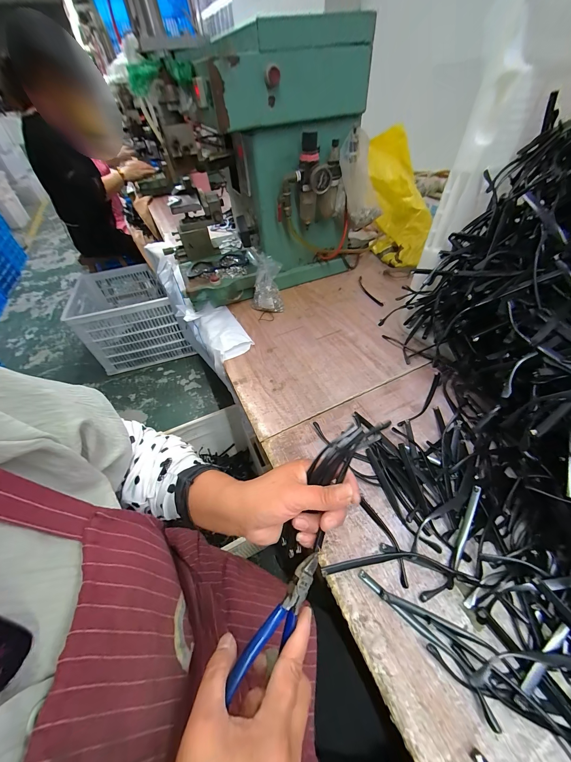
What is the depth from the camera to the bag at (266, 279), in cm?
60.8
